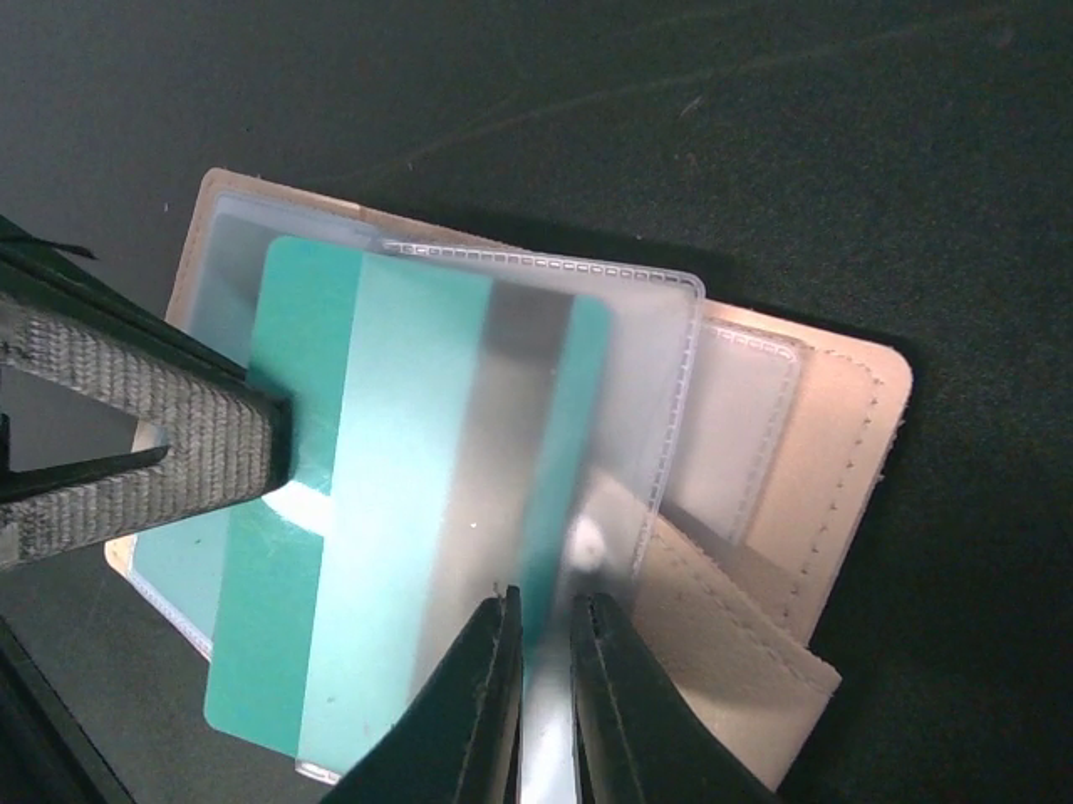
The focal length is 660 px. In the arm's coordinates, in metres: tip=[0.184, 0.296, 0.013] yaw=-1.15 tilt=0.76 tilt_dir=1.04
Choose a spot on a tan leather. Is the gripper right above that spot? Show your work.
Tan leather: pixel (822, 486)
Spot straight below the gripper: (548, 632)
Gap right in the picture ≈ 0.038 m
Gap up in the picture ≈ 0.021 m
Picture right, in the arm's axes = (cos(yaw), sin(yaw)) = (cos(-1.15), sin(-1.15)) = (0.408, -0.913)
Picture up, in the arm's axes = (-sin(yaw), cos(yaw)) = (0.913, 0.408)
Move = gap right * picture right + gap up * picture up = 0.038 * (0.408, -0.913) + 0.021 * (0.913, 0.408) = (0.035, -0.026) m
Goal = tip + move = (0.184, 0.296) + (0.035, -0.026) = (0.219, 0.270) m
Distance to move = sqrt(0.035^2 + (-0.026)^2) = 0.044 m
Lined up (within 0.02 m)? 0.044 >= 0.02, so no
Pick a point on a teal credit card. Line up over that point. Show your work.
Teal credit card: pixel (388, 454)
Spot straight below the gripper: (548, 632)
Gap right in the picture ≈ -0.021 m
Gap up in the picture ≈ 0.026 m
Picture right, in the arm's axes = (cos(yaw), sin(yaw)) = (cos(-1.15), sin(-1.15)) = (0.408, -0.913)
Picture up, in the arm's axes = (-sin(yaw), cos(yaw)) = (0.913, 0.408)
Move = gap right * picture right + gap up * picture up = -0.021 * (0.408, -0.913) + 0.026 * (0.913, 0.408) = (0.015, 0.030) m
Goal = tip + move = (0.184, 0.296) + (0.015, 0.030) = (0.199, 0.326) m
Distance to move = sqrt(0.015^2 + 0.030^2) = 0.034 m
Already lined up (within 0.02 m)? 0.034 >= 0.02, so no
